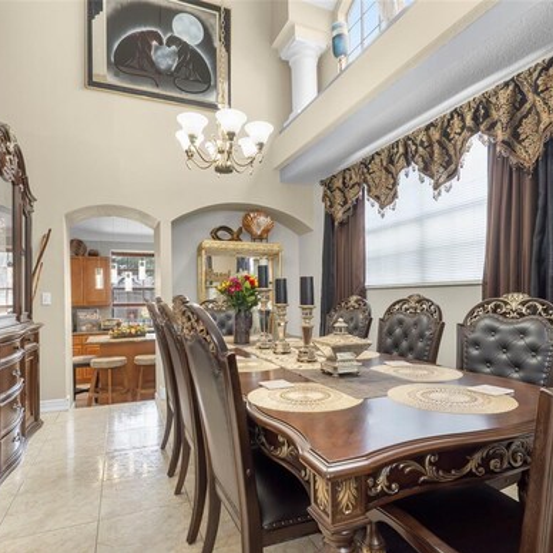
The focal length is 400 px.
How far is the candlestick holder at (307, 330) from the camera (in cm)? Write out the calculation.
Opposite edges: (306, 304), (306, 362)
Real size ≈ 33.0 cm
Size in pixels = 362 − 304 = 58 px
Depth = focal length × real size ÷ size in pixels = 400 × 33.0 ÷ 58 = 227.6 cm
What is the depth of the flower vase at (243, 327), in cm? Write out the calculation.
Opposite edges: (243, 309), (242, 345)
Real size ≈ 28.5 cm
Size in pixels = √((243 − 242)² + (345 − 309)²) = 36 px
Depth = focal length × real size ÷ size in pixels = 400 × 28.5 ÷ 36 = 316.7 cm
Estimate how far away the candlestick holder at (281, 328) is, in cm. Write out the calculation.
Opposite edges: (281, 303), (282, 354)
Real size ≈ 33.0 cm
Size in pixels = √((282 − 281)² + (354 − 303)²) = 51 px
Depth = focal length × real size ÷ size in pixels = 400 × 33.0 ÷ 51 = 258.8 cm
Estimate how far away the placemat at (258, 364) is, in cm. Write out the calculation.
Opposite edges: (237, 366), (279, 366)
Real size ≈ 22.8 cm
Size in pixels = 279 − 237 = 42 px
Depth = focal length × real size ÷ size in pixels = 400 × 22.8 ÷ 42 = 217.1 cm
